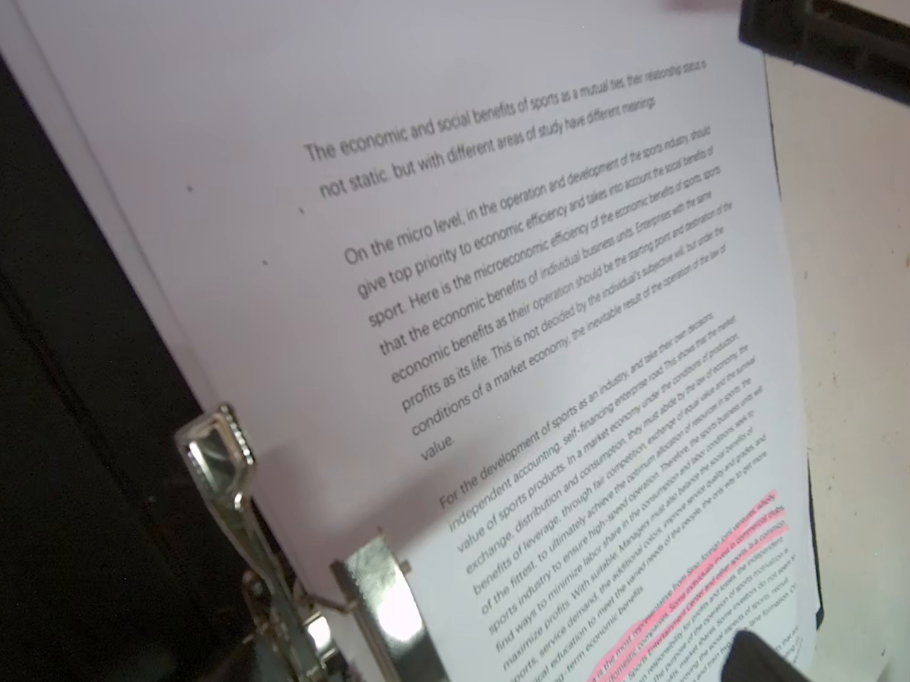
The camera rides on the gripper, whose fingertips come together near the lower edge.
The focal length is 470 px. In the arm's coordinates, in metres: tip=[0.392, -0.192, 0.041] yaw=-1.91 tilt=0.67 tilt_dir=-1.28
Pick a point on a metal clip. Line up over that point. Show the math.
Metal clip: pixel (409, 670)
Going straight down, the gripper lands at: (412, 606)
Error right in the picture ≈ -0.013 m
Error up in the picture ≈ 0.004 m
Picture right, in the arm's axes = (cos(yaw), sin(yaw)) = (cos(-1.91), sin(-1.91)) = (-0.333, -0.943)
Picture up, in the arm's axes = (-sin(yaw), cos(yaw)) = (0.943, -0.333)
Move = error right * picture right + error up * picture up = -0.013 * (-0.333, -0.943) + 0.004 * (0.943, -0.333) = (0.008, 0.011) m
New position = tip + move = (0.392, -0.192) + (0.008, 0.011) = (0.400, -0.181) m
Distance to move = sqrt(0.008^2 + 0.011^2) = 0.014 m
Lined up before the move (within 0.02 m)? 0.014 < 0.02, so yes
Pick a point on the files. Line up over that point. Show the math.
Files: pixel (533, 312)
Going straight down, the gripper lands at: (412, 606)
Error right in the picture ≈ 0.037 m
Error up in the picture ≈ 0.070 m
Picture right, in the arm's axes = (cos(yaw), sin(yaw)) = (cos(-1.91), sin(-1.91)) = (-0.333, -0.943)
Picture up, in the arm's axes = (-sin(yaw), cos(yaw)) = (0.943, -0.333)
Move = error right * picture right + error up * picture up = 0.037 * (-0.333, -0.943) + 0.070 * (0.943, -0.333) = (0.054, -0.058) m
New position = tip + move = (0.392, -0.192) + (0.054, -0.058) = (0.446, -0.250) m
Distance to move = sqrt(0.054^2 + (-0.058)^2) = 0.079 m
Lined up before the move (within 0.02 m)? 0.079 >= 0.02, so no
